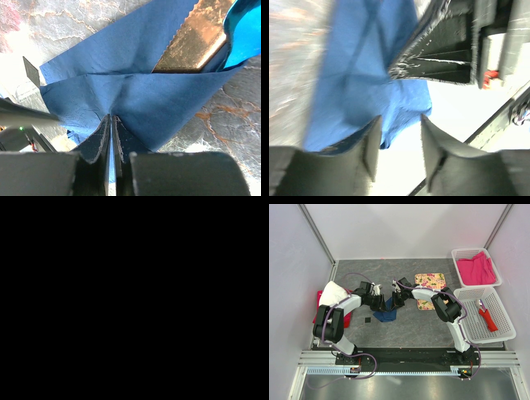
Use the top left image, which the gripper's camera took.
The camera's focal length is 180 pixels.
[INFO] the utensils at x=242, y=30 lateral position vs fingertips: right 48 mm
